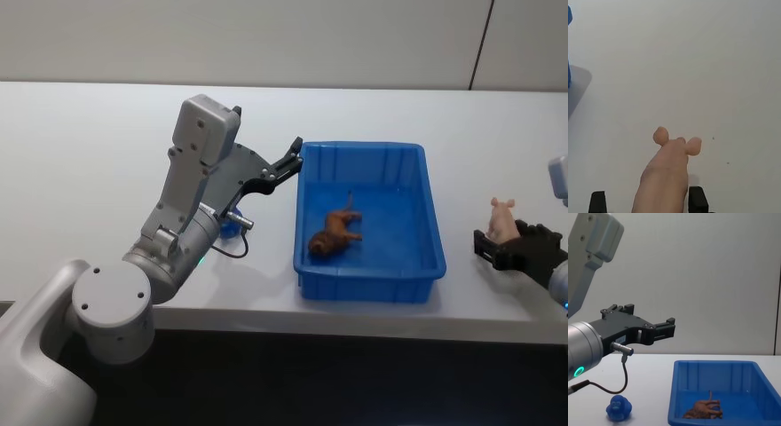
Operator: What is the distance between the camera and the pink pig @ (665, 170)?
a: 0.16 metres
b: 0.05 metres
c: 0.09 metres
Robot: a
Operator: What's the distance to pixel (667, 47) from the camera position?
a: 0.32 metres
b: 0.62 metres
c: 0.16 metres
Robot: a
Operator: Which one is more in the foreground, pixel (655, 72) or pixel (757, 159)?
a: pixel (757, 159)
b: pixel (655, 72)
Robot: a
